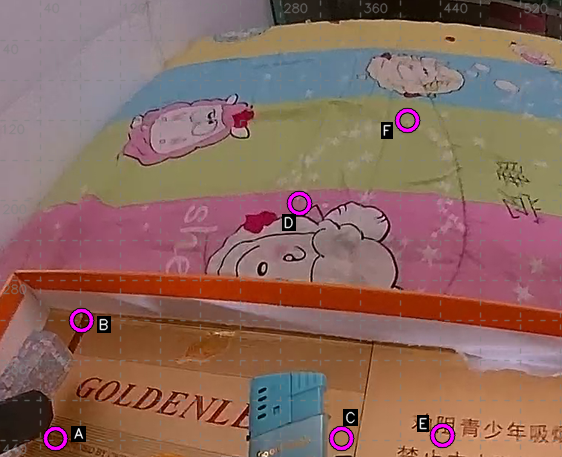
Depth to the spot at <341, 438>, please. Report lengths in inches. Approximately 6.0 inches
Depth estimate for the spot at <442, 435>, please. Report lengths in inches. Approximately 5.8 inches
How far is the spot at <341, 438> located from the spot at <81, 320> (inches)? Approximately 5.9 inches
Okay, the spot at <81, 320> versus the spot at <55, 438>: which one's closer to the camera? The spot at <55, 438>
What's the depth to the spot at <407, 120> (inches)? Approximately 12.7 inches
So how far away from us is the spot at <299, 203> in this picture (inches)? Approximately 10.4 inches
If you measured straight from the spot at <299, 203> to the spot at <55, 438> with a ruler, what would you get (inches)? Approximately 7.1 inches
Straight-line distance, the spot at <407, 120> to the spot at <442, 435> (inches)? Approximately 9.4 inches
